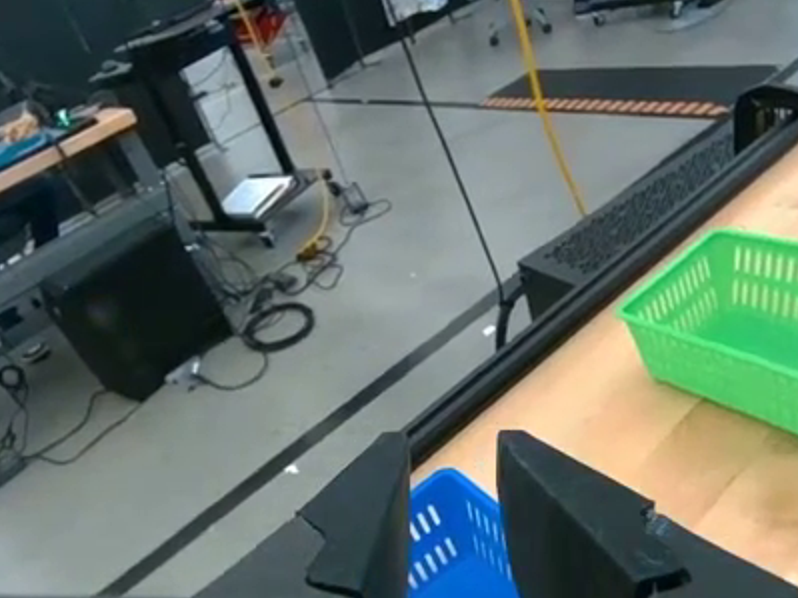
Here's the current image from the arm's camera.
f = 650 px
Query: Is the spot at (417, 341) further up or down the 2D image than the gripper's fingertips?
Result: Up.
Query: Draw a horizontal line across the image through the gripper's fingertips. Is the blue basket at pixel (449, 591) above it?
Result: No.
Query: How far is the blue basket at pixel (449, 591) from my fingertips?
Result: About 26.4 centimeters.
